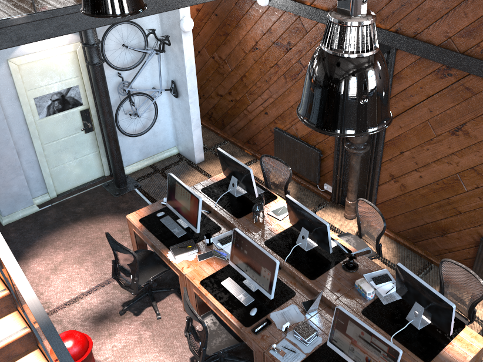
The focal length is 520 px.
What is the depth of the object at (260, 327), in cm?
519.1
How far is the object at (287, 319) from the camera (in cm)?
531.6
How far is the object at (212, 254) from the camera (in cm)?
598.1
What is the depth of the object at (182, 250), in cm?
603.1
